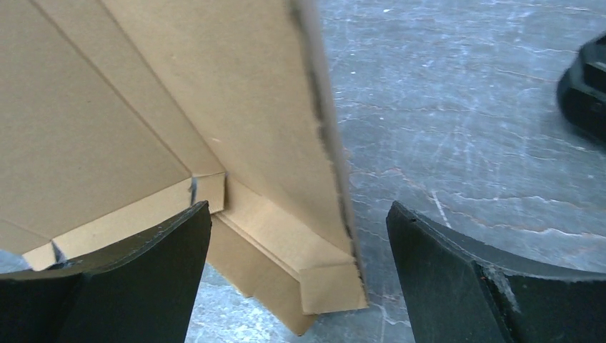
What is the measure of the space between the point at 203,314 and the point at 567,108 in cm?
27.5

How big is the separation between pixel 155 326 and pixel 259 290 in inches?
4.76

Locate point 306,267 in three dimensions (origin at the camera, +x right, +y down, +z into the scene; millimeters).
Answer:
(3, 64, 208)

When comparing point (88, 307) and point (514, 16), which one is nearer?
point (88, 307)

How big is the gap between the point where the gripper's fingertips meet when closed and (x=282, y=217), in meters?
0.084

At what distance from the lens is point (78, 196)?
23.2cm

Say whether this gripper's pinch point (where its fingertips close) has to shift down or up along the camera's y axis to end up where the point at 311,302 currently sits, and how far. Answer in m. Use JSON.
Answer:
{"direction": "down", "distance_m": 0.066}

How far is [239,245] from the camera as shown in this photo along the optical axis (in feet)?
0.747

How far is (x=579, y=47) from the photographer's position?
25.0 cm

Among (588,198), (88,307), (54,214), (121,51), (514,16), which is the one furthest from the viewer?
(514,16)

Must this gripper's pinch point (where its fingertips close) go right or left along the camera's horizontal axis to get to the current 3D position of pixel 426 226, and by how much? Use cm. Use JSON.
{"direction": "right", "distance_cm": 4.5}

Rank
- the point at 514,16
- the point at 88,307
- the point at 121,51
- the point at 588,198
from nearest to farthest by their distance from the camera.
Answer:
the point at 88,307, the point at 121,51, the point at 588,198, the point at 514,16

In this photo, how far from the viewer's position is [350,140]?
253mm

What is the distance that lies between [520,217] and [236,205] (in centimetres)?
19.8

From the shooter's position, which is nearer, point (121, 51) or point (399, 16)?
point (121, 51)

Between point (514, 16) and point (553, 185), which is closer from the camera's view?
point (553, 185)

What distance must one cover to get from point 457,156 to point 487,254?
15.9 centimetres

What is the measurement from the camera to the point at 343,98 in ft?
0.912

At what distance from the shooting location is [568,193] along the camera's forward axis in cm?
19.5

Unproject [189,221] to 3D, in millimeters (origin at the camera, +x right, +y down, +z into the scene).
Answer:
(-43, 19, 119)

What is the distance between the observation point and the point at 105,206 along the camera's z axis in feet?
0.832

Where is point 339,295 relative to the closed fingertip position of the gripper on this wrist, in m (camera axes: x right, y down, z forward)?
(0.026, 0.061, 0.045)

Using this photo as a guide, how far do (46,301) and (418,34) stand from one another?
1.086 feet

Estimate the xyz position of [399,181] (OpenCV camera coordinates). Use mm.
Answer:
(72, 6, 225)

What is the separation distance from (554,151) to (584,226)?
0.054 meters

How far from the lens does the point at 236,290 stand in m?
0.211

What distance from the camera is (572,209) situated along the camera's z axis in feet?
0.623
